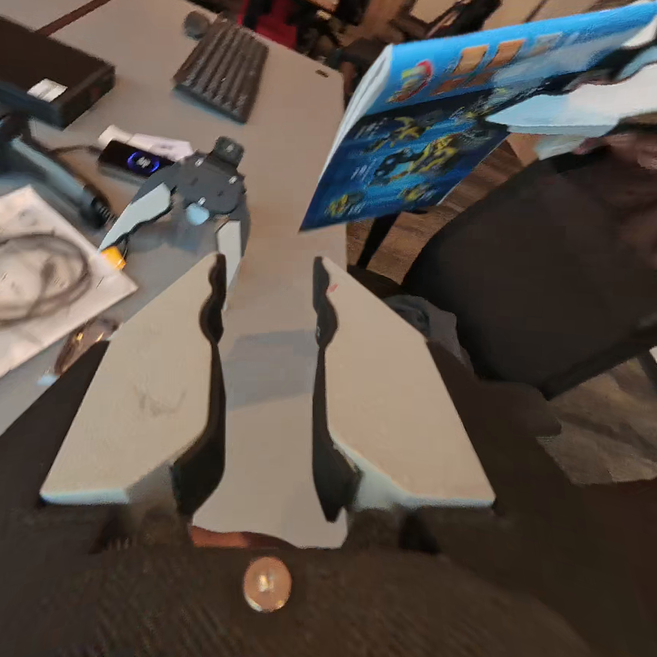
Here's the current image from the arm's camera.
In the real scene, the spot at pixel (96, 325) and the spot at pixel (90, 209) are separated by 13.6 cm, point to point.
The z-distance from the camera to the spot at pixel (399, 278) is 206.6 cm.
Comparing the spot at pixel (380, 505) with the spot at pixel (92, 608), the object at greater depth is the spot at pixel (380, 505).
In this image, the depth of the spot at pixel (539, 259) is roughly 90.6 cm.
